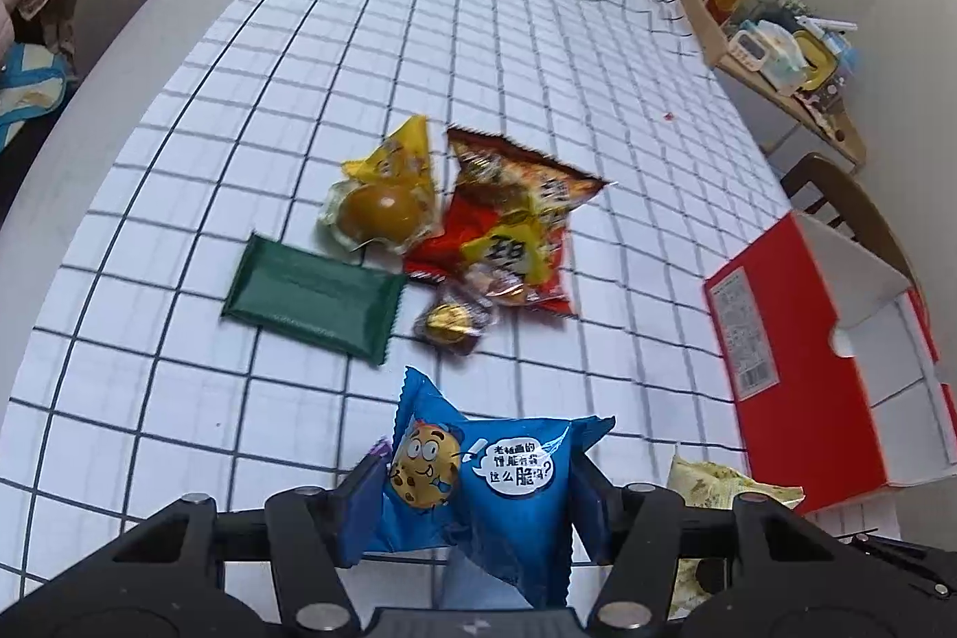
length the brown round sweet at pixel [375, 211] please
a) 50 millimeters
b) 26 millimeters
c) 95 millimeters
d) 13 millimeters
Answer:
a
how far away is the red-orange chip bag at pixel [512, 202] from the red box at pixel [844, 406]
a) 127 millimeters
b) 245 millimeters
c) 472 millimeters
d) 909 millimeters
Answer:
b
